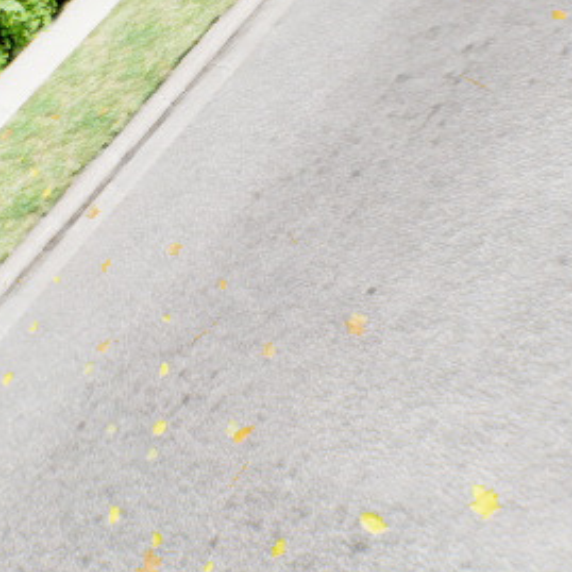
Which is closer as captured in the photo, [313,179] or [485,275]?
[485,275]

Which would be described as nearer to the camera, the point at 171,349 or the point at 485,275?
the point at 485,275

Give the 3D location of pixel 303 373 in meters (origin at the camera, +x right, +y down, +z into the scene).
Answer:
(0.06, 0.39, 3.58)

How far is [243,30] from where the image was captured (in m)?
5.48

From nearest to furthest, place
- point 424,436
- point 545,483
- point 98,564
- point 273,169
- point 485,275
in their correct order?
point 545,483 < point 424,436 < point 485,275 < point 98,564 < point 273,169

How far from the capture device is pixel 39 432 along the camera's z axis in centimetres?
426

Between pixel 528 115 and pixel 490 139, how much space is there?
0.73 feet

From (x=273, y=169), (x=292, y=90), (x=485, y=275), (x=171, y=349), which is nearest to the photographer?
(x=485, y=275)

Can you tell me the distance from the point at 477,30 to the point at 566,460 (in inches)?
99.6

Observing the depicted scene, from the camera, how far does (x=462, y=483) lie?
3011 mm

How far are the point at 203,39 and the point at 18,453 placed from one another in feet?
11.4

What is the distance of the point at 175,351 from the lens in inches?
160

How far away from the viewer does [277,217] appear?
4190mm

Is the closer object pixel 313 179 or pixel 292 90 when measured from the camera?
pixel 313 179

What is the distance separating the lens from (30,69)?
7010 millimetres

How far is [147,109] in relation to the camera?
535 centimetres

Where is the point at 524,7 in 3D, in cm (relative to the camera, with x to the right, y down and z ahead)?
(142, -169, 407)

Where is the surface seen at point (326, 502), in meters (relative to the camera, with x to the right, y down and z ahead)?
(0.14, 0.88, 3.23)

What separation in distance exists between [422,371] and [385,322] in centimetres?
31

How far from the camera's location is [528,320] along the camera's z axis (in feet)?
10.5

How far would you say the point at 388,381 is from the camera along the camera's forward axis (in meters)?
3.35

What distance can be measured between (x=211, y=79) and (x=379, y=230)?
7.66 feet

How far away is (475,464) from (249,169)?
7.59 feet
